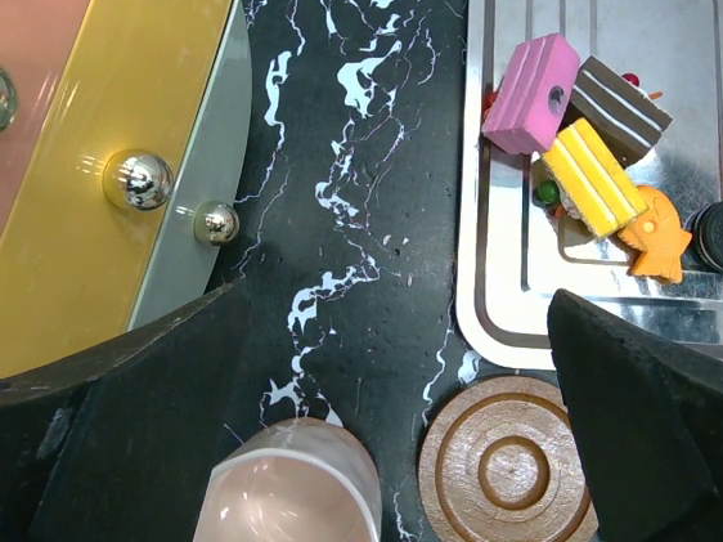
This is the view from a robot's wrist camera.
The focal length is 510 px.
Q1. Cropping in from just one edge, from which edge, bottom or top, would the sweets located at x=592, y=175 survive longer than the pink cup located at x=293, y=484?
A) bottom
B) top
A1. A)

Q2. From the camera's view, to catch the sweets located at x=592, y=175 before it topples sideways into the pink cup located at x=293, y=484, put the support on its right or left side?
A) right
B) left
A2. B)

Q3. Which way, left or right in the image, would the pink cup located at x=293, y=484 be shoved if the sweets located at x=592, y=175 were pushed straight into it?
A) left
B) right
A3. A)

